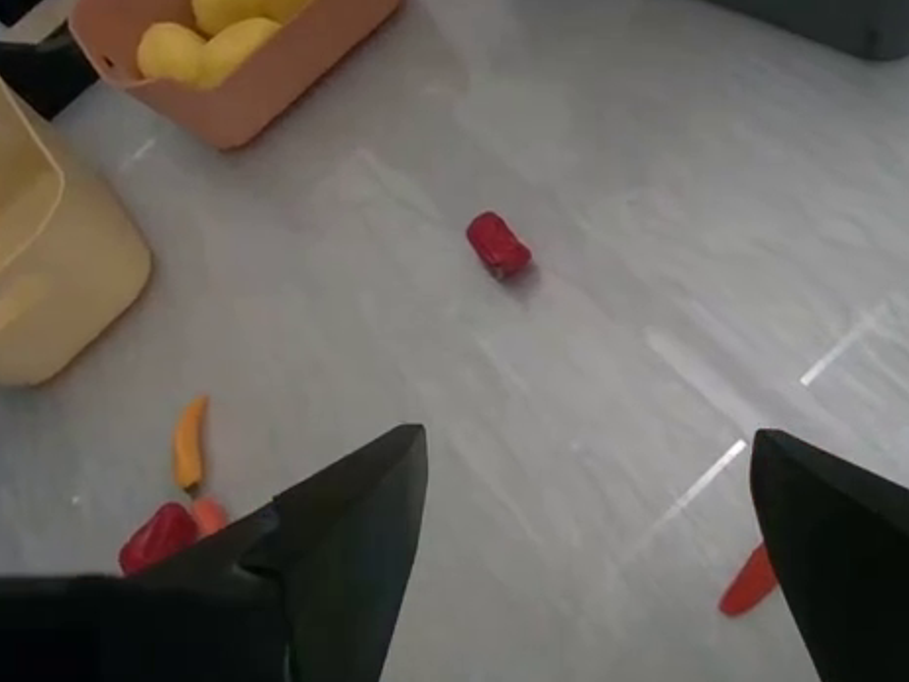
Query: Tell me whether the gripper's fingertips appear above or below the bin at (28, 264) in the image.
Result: In the image, the gripper's fingertips are below the bin at (28, 264).
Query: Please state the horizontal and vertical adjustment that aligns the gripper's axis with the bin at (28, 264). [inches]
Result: It's 11.0in left and 1.0in down in the gripper's frame.
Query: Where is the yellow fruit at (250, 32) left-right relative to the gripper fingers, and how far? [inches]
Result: Looks like 7.6in left.
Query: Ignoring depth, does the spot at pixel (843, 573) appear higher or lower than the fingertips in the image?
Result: In the image, the spot at pixel (843, 573) appears lower than the fingertips.
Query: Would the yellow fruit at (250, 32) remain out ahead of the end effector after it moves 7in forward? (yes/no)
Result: yes
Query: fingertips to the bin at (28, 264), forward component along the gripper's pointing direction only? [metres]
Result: About 0.231m, forward only.
